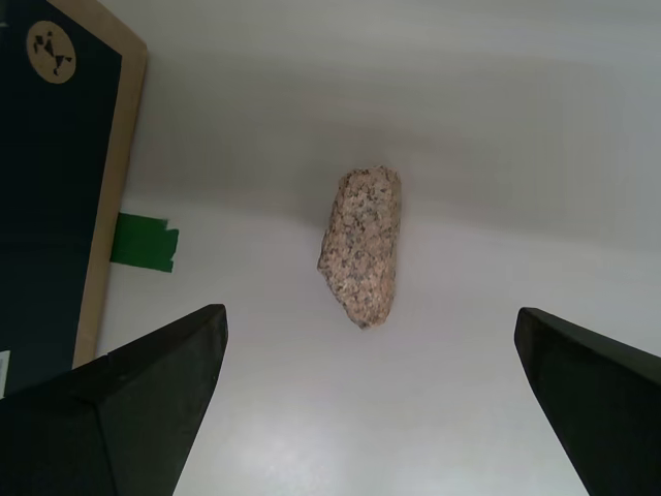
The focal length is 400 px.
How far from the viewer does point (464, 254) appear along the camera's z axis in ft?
0.610

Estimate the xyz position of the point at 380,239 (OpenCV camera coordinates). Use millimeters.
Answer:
(17, -5, 164)

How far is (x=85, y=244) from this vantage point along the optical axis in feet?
0.596

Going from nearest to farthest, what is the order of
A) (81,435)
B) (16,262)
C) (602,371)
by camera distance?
(81,435), (602,371), (16,262)

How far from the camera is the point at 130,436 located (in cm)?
6.6

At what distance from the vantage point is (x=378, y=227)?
0.533ft

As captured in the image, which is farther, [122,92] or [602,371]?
[122,92]

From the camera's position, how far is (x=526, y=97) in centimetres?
18.3

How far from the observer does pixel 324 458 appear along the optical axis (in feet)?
0.638

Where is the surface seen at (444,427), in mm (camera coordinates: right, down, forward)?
(50, 83, 187)

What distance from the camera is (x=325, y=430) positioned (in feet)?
0.637

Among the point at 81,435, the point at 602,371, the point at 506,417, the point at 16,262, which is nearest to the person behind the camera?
the point at 81,435

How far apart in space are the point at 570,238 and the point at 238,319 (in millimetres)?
162

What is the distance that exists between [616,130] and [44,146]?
0.788 feet

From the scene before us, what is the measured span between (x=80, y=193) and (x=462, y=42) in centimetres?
18.7

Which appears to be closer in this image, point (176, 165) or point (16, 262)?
point (16, 262)

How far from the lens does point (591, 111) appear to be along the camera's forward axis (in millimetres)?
180

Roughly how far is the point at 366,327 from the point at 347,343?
24mm

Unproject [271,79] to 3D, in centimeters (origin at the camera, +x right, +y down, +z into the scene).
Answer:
(-3.4, -8.6, 19.8)

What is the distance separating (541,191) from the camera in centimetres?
18.2

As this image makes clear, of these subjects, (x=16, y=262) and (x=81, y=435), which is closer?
(x=81, y=435)

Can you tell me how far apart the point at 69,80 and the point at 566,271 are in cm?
22.6

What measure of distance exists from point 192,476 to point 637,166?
0.858ft
